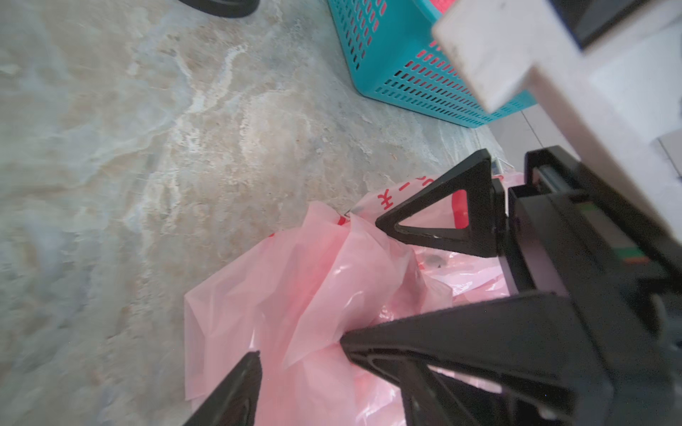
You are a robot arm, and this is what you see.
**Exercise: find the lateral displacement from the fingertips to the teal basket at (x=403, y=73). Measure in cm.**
Right by 6.9 cm

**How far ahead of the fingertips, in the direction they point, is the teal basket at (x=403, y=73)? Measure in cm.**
About 20.7 cm

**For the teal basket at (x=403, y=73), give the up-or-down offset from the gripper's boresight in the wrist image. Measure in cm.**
Up by 10.4 cm

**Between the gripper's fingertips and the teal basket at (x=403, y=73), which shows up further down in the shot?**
The gripper's fingertips

